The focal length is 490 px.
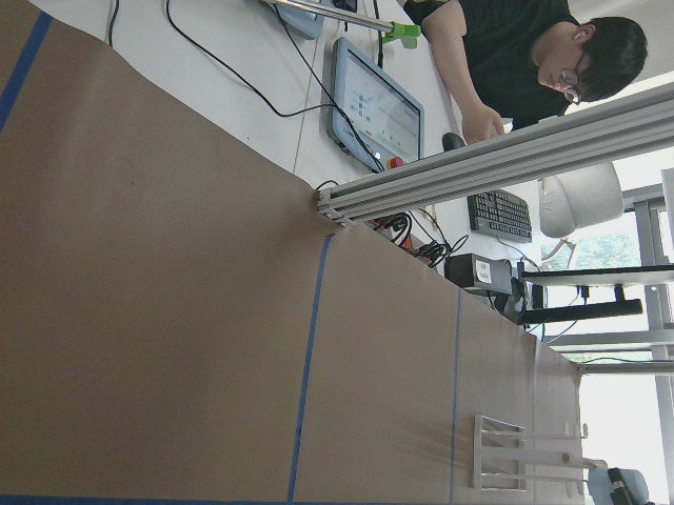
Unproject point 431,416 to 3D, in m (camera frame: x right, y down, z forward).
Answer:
(0.159, 0.274, 0.832)

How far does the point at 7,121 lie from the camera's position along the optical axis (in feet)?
1.321

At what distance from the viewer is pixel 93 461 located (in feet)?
1.360

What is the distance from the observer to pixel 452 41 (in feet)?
4.176

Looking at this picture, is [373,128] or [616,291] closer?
[373,128]

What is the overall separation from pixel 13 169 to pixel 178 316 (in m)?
0.194

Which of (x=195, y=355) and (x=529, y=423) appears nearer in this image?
(x=195, y=355)

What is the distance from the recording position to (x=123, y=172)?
47.5cm

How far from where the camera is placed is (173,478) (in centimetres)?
46.6

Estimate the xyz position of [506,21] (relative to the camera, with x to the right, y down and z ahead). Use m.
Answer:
(0.471, -0.654, 1.365)

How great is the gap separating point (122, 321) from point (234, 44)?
1.611 feet

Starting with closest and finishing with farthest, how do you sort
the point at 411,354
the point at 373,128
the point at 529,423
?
the point at 411,354 < the point at 373,128 < the point at 529,423

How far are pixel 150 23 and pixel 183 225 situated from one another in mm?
312

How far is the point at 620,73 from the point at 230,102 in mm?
1045

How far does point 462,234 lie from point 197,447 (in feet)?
3.104

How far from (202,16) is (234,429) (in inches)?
22.68

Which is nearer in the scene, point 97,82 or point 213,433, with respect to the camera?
point 97,82

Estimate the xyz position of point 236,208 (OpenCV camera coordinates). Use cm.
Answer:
(-11.8, -5.5, 57.4)

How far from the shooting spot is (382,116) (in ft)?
3.284

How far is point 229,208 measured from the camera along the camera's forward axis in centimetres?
56.6

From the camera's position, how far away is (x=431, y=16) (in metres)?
1.298

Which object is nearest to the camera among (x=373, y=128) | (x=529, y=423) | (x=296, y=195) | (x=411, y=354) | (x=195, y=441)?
(x=195, y=441)

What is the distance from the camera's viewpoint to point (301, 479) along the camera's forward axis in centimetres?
59.0
